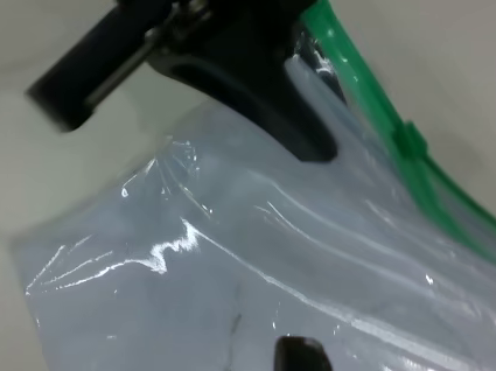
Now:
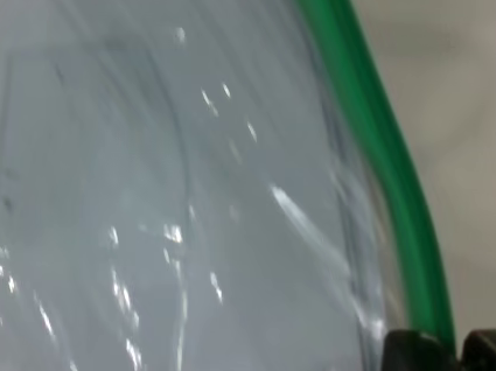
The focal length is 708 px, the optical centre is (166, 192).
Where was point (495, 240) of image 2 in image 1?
out of view
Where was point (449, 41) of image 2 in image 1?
out of view
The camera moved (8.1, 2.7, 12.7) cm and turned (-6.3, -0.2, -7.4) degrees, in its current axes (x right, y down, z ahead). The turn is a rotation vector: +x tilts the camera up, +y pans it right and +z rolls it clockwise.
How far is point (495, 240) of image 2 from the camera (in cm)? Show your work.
In image 1: out of view, so can't triangulate
Depth by eye ≈ 18.6 cm
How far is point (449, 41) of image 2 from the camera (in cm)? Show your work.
In image 1: out of view, so can't triangulate
Depth by eye ≈ 20.2 cm
